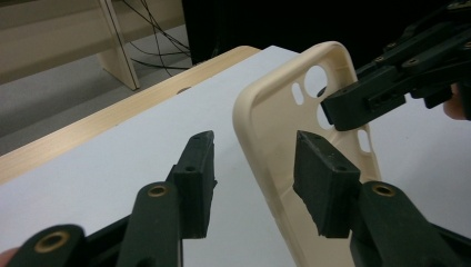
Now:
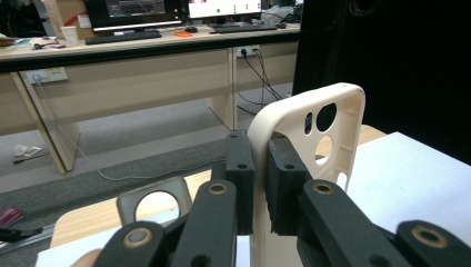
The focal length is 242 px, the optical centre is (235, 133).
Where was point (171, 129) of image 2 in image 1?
[59, 103]
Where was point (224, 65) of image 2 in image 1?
[98, 10]
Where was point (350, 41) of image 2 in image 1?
out of view
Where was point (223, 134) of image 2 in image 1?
[126, 95]
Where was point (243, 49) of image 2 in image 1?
out of view
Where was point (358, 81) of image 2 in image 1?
[249, 8]
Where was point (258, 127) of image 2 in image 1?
moved
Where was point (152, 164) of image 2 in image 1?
hidden
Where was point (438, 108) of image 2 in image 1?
[320, 22]
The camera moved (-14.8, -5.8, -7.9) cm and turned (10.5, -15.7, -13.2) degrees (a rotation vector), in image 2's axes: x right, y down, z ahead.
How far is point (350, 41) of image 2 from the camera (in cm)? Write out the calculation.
Match in image 1: out of view, so can't triangulate
Depth by eye ≈ 132.9 cm
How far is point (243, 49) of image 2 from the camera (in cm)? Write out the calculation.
Match in image 1: out of view, so can't triangulate
Depth by eye ≈ 164.5 cm
